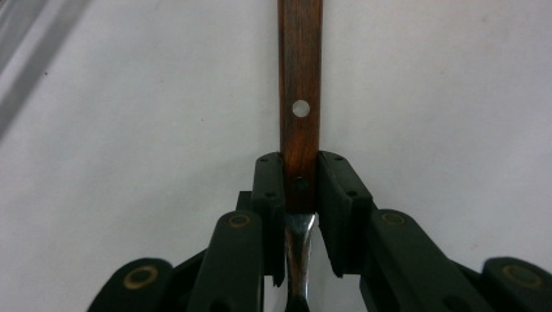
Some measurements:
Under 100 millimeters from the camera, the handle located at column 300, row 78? yes
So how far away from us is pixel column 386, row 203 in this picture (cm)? 11.4 centimeters
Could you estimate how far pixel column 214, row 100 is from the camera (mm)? 110 millimeters
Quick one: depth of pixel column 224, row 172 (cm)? 11.1 centimeters
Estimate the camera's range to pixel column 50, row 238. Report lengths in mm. 111 millimeters
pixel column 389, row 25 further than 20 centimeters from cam no
